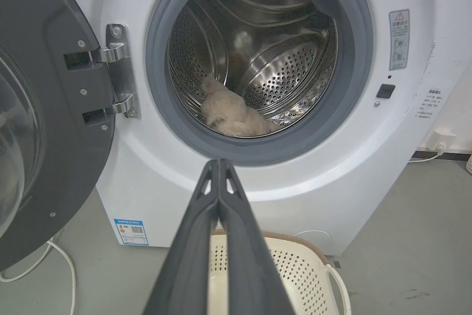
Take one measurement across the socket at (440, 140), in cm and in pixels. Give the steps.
Actual size ≈ 10.9 cm
Edges: (434, 150), (447, 130)
Size in pixels = √((447 - 434)² + (150 - 130)²) = 24 px
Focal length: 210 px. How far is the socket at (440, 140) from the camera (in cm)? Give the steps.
Distance = focal length × actual size / size in pixels = 210 × 10.9 / 24 = 95.4 cm
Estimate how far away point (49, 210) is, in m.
0.310
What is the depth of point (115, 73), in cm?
32.2
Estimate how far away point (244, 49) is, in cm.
65.9
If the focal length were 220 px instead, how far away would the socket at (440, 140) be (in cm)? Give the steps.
Distance = focal length × actual size / size in pixels = 220 × 10.9 / 24 = 99.9 cm
